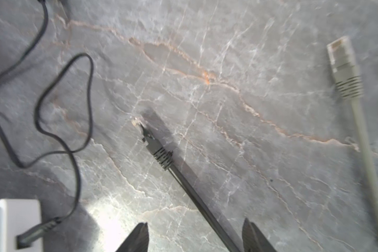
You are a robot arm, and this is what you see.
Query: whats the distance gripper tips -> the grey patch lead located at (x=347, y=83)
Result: It measures 14.6 centimeters.
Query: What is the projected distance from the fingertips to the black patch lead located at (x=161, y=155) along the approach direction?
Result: Approx. 4.6 centimeters.
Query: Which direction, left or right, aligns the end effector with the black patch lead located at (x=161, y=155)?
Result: Left, that's it.
